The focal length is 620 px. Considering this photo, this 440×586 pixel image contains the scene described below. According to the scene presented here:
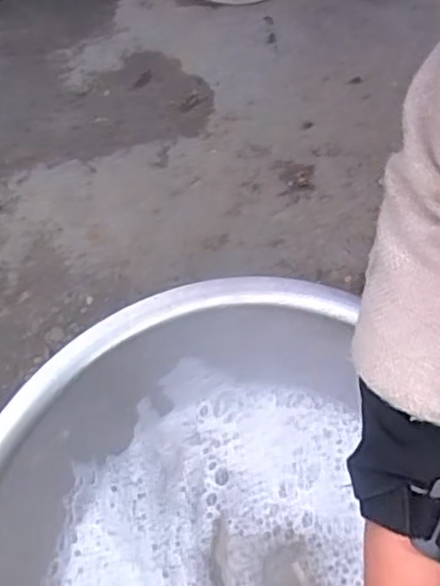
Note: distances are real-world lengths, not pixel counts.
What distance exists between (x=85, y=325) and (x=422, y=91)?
1.464ft

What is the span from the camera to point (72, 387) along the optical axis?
1.681 feet

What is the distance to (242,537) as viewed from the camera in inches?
22.73

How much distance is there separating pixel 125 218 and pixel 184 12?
33.2 cm

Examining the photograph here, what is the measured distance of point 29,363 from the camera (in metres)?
0.651

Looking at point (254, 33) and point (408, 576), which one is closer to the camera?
point (408, 576)

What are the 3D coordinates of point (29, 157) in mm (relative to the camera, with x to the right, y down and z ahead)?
(-229, -164, 743)

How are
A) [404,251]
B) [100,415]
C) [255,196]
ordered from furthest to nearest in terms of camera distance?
[255,196] > [100,415] > [404,251]

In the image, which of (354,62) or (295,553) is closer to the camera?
(295,553)

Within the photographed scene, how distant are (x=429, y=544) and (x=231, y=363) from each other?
270mm

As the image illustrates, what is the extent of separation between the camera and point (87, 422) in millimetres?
554

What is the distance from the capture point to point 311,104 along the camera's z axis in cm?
73.4

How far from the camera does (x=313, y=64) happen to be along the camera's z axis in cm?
75.7

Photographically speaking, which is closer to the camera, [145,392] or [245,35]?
[145,392]

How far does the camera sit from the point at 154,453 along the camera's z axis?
0.602 m

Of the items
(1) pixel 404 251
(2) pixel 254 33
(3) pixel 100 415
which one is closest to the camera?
(1) pixel 404 251

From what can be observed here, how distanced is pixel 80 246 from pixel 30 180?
113 millimetres

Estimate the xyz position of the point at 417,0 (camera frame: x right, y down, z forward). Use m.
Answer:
(0.270, -0.393, 0.769)

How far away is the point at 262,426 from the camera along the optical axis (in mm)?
604

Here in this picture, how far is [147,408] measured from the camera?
599 mm

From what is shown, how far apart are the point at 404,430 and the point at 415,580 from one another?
0.067 meters

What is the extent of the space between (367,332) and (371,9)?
1.962 feet

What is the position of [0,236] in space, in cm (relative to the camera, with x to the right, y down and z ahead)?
(-24.3, -6.6, 70.6)
